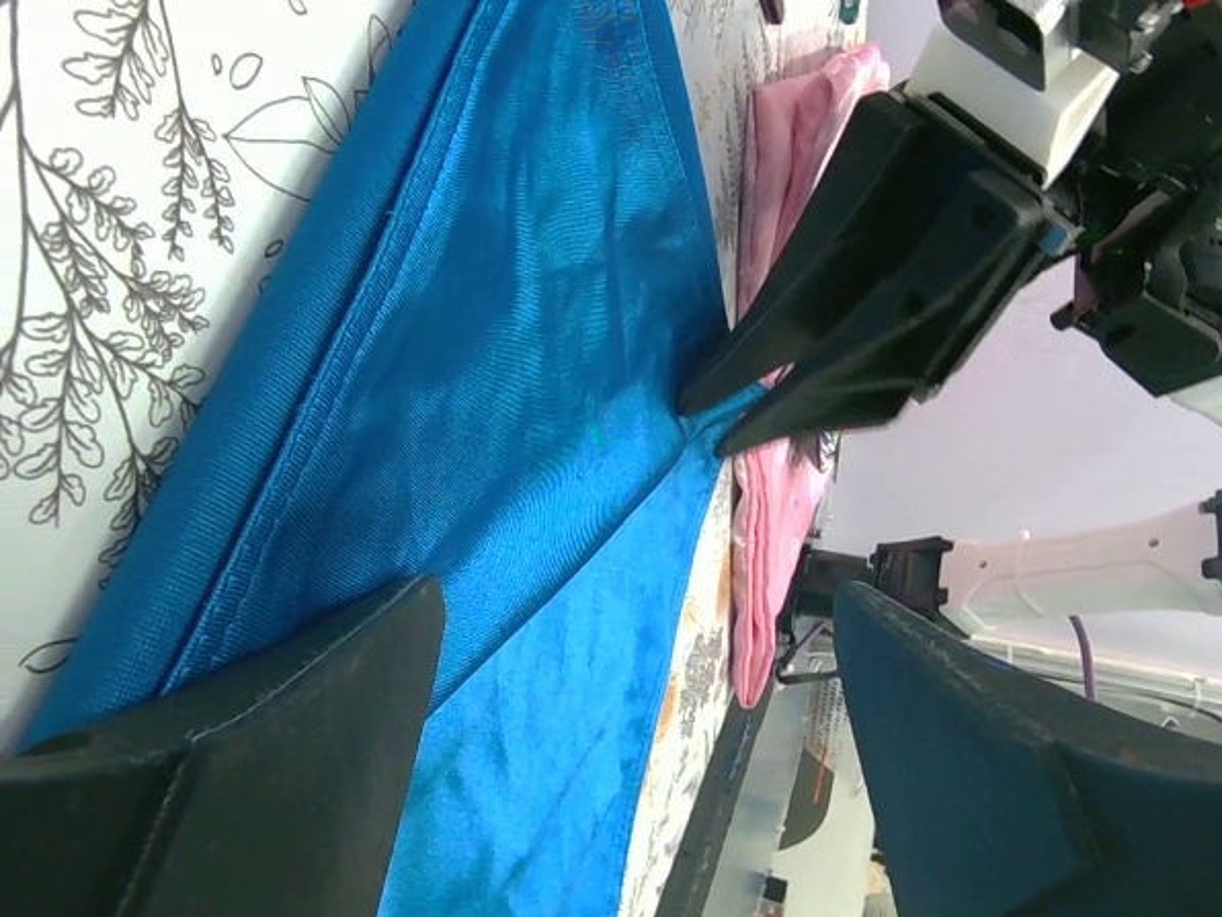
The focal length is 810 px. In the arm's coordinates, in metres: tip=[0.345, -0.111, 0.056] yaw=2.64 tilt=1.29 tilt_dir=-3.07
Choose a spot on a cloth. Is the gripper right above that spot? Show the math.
Cloth: at (439, 401)
Spot straight below the gripper: (448, 568)
Error right in the picture ≈ 0.000 m
Error up in the picture ≈ 0.034 m
Picture right, in the arm's axes = (cos(yaw), sin(yaw)) = (cos(2.64), sin(2.64)) = (-0.877, 0.481)
Picture up, in the arm's axes = (-sin(yaw), cos(yaw)) = (-0.481, -0.877)
Move = error right × picture right + error up × picture up = 0.000 × (-0.877, 0.481) + 0.034 × (-0.481, -0.877) = (-0.016, -0.030) m
New position = tip + move = (0.345, -0.111) + (-0.016, -0.030) = (0.329, -0.141) m
Length of the move = √((-0.016)² + (-0.030)²) = 0.034 m
Lined up (within 0.02 m)? 0.034 ≥ 0.02, so no
